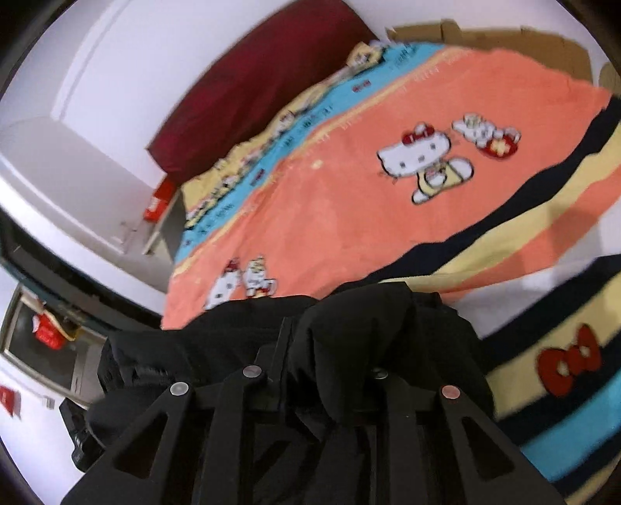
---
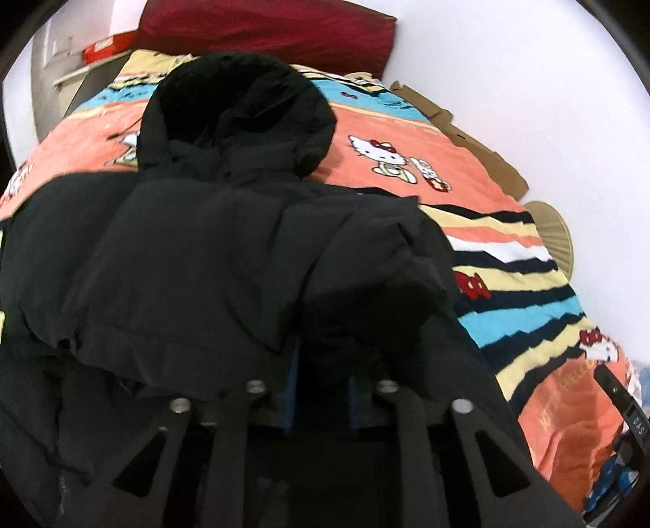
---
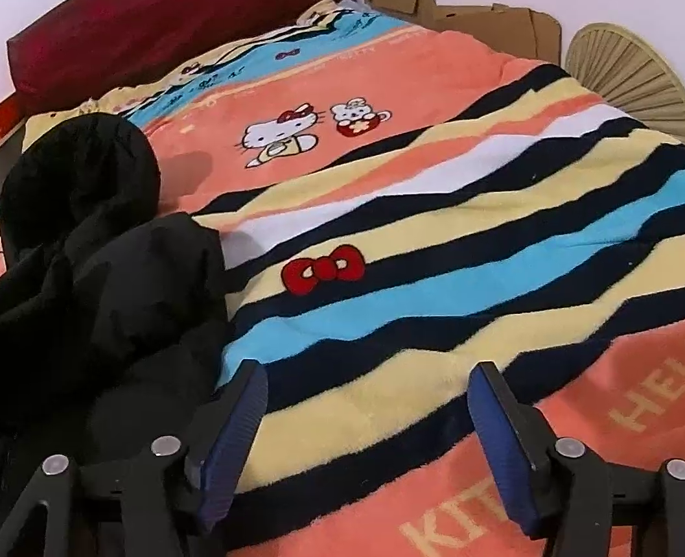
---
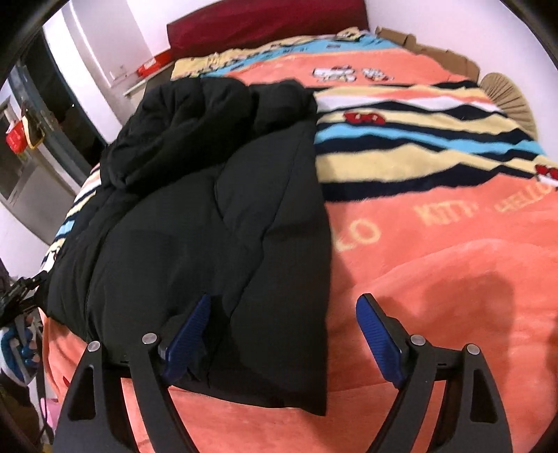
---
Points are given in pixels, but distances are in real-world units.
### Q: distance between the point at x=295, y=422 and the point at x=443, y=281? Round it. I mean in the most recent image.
14 centimeters

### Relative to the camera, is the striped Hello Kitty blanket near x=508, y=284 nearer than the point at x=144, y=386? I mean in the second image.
no

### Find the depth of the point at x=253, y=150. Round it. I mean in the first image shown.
105 centimeters

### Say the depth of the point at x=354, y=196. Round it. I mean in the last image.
20 centimeters

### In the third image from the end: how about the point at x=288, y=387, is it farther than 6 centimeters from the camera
yes

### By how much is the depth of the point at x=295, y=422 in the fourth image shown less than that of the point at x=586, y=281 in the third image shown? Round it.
16 centimeters

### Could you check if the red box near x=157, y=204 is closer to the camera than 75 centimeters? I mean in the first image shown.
no

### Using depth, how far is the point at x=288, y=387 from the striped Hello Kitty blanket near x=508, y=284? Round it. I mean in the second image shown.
45 centimeters

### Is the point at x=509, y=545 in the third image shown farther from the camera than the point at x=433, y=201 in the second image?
no

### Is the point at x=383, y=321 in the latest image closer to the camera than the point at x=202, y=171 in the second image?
yes

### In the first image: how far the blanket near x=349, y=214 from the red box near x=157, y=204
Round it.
135 centimeters

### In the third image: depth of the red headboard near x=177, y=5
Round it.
116 centimeters

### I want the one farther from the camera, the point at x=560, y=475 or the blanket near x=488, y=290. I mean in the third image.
the blanket near x=488, y=290

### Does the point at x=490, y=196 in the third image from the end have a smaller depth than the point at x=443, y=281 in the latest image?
no

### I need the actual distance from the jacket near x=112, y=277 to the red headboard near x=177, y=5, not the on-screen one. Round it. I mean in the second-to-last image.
142 centimeters

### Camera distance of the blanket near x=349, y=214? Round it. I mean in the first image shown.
40 centimeters

